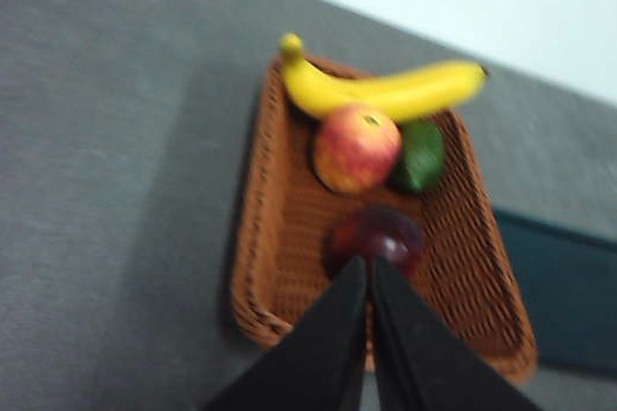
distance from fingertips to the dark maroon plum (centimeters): 23.2
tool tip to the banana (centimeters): 36.2
